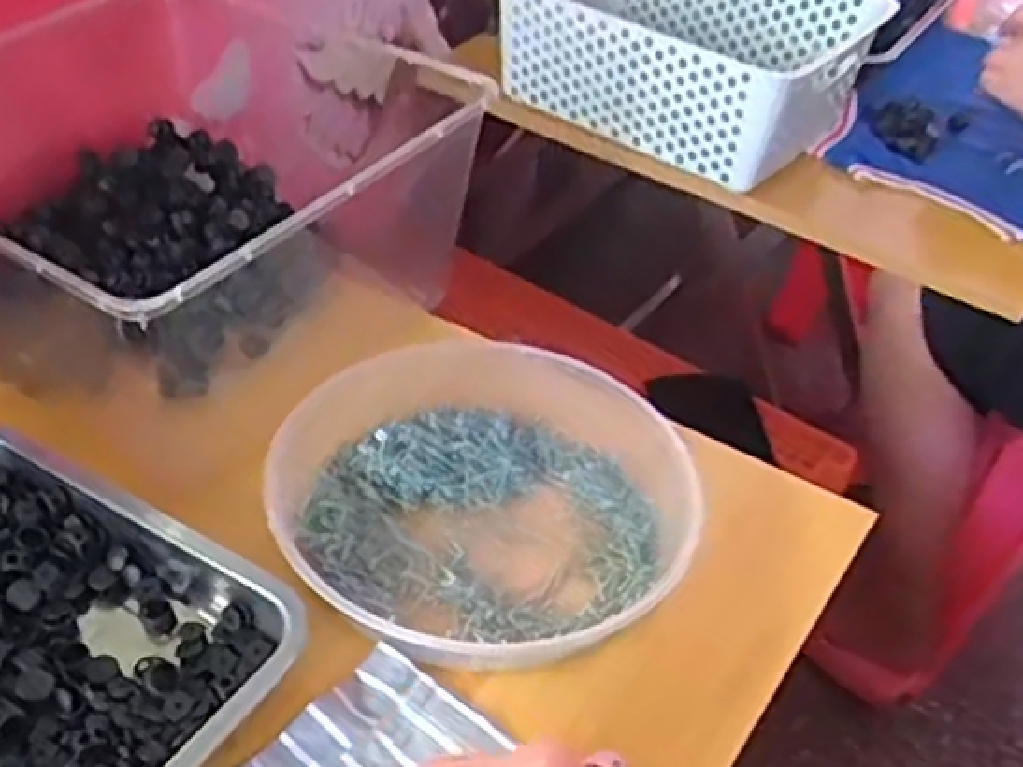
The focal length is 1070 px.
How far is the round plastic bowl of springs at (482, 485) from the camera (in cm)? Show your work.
Edge pixels: (264, 504), (704, 504)
Real size ≈ 23.8 cm
Size in the image = 704 - 264 = 440 px
Depth = focal length · real size / size in the image = 1070 · 23.8 / 440 = 57.9 cm
